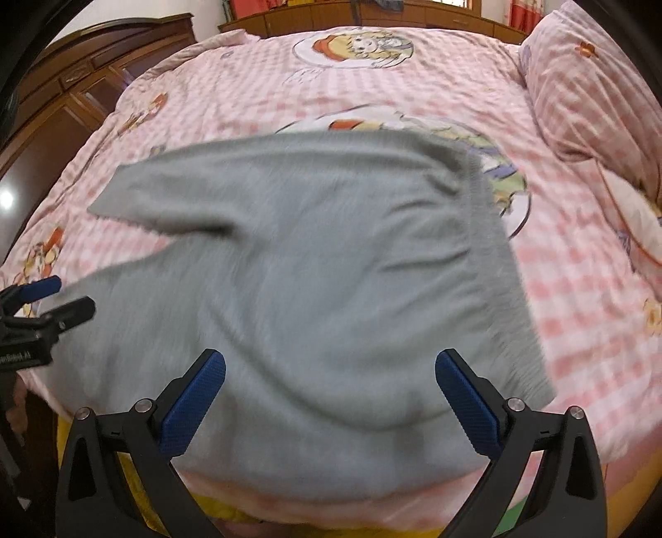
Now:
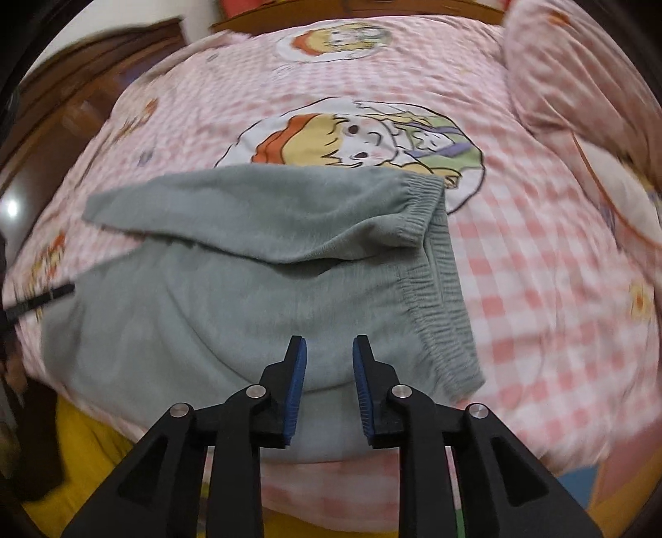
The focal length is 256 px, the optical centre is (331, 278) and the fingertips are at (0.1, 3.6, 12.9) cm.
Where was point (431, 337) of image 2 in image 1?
[515, 355]
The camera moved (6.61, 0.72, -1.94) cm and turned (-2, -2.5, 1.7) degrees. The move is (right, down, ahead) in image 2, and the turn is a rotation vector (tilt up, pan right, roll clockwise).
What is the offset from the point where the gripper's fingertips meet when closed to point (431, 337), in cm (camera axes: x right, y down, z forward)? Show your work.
Same point in image 1: (515, 355)
Lens distortion: too large to triangulate
Depth by eye ≈ 14.1 cm
Right of the camera ≈ 6.0 cm
Down from the camera ≈ 3.5 cm
From the fingertips = (right, down, depth) - fingertips = (6.0, 3.5, 14.1) - (0.1, 3.6, 12.9) = (5.9, -0.1, 1.2) cm
Would the fingertips close on that exact spot? no
